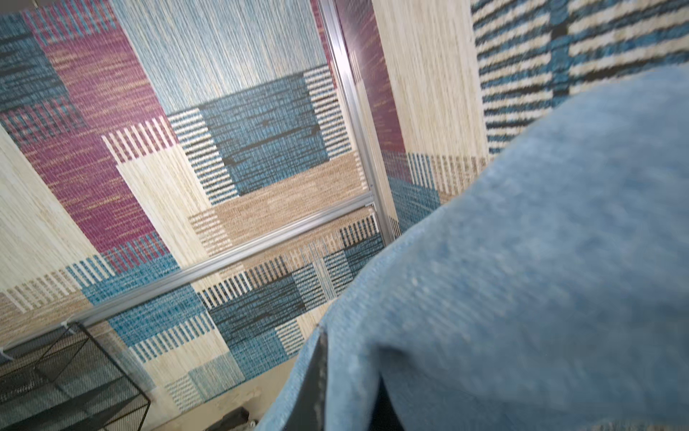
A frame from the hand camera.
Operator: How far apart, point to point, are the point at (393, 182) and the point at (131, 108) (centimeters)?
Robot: Around 61.1 cm, point to point.
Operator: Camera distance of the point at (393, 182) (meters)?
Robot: 0.611 m from the camera.
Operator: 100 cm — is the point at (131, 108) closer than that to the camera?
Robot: yes
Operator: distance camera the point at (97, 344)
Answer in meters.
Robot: The depth is 0.612 m.
